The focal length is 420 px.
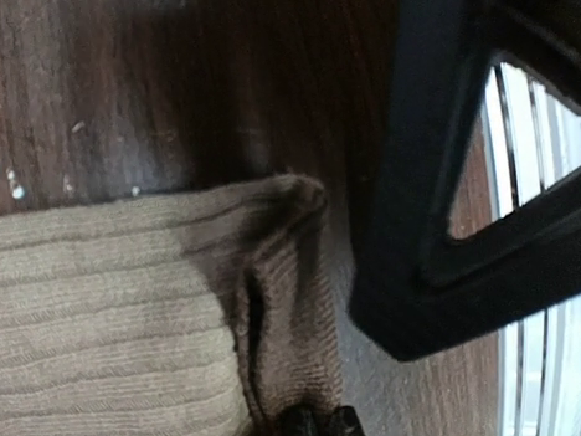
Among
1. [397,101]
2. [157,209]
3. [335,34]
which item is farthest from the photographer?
[335,34]

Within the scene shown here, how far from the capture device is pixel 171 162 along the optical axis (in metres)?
0.079

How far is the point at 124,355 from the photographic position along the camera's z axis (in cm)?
7.2

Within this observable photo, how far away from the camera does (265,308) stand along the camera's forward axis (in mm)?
87

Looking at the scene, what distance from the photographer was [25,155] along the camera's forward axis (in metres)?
0.064

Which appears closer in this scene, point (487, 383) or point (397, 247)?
point (397, 247)

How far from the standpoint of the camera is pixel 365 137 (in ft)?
0.349

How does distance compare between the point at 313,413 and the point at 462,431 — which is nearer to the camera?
the point at 313,413

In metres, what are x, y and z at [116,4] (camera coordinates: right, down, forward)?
(-0.034, -0.041, 0.069)

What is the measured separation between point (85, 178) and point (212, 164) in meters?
0.026

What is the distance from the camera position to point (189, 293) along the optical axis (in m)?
0.080

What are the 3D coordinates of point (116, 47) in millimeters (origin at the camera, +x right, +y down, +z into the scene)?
(-34, -32, 71)

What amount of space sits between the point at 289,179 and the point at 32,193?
0.176 feet

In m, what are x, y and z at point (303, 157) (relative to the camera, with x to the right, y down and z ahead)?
(0.003, -0.014, 0.096)

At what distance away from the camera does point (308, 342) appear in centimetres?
9.5

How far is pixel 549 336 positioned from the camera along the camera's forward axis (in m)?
0.188

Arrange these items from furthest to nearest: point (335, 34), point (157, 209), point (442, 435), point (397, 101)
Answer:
1. point (442, 435)
2. point (335, 34)
3. point (157, 209)
4. point (397, 101)

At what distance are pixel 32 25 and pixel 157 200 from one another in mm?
42

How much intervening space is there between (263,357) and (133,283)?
0.032m

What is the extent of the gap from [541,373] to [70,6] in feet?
0.822

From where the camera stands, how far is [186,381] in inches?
3.09

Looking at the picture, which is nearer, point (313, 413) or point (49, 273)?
point (49, 273)

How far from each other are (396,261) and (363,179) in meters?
0.045
